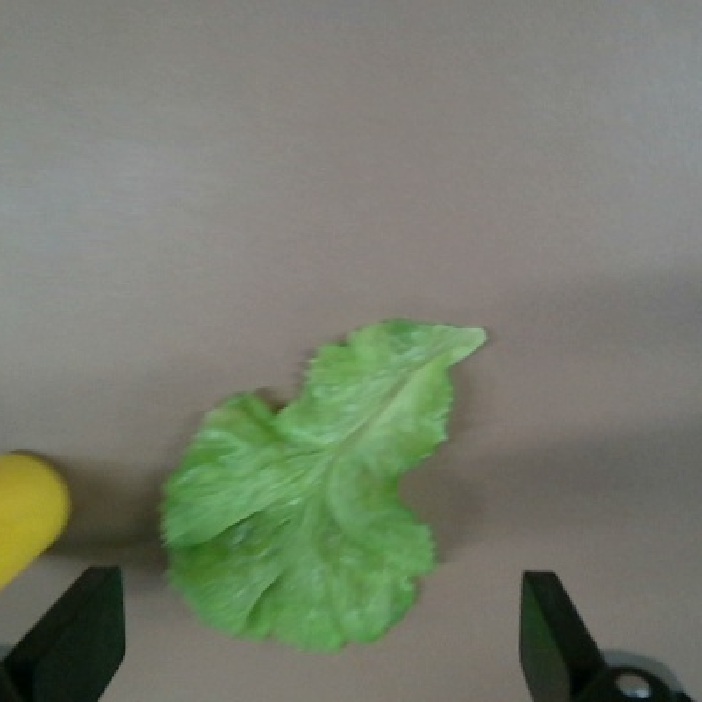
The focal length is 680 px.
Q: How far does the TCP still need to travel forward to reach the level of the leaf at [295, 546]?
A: approximately 0.126 m
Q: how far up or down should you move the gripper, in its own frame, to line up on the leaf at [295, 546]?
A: 0.045 m down
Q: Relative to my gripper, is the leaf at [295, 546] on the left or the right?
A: left
